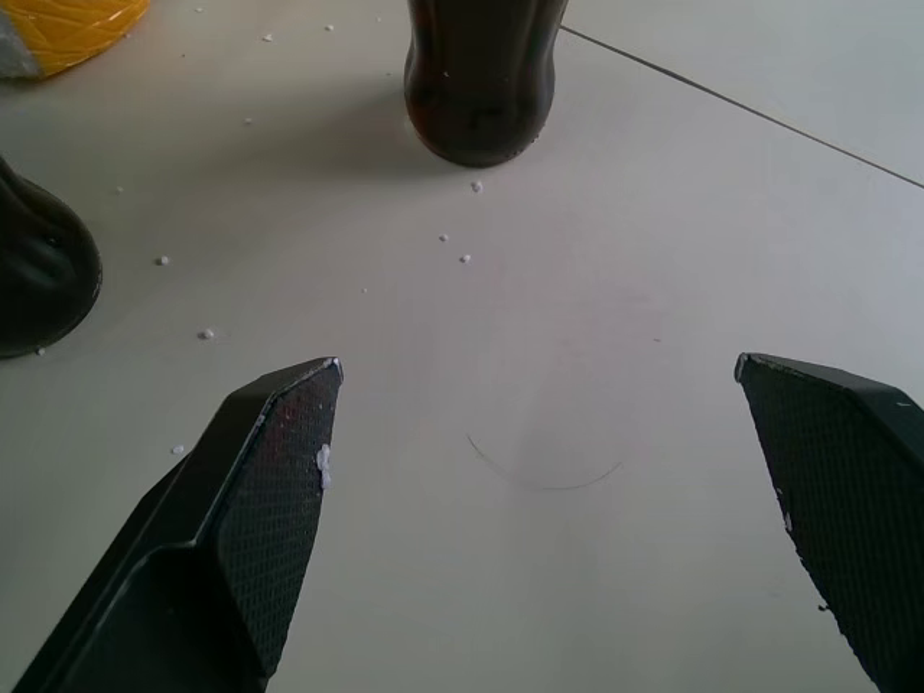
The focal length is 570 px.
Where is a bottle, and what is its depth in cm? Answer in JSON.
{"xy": [480, 71], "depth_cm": 19.0}
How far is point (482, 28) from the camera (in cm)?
17.5
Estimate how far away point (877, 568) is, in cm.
6.7
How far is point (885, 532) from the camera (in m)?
0.066
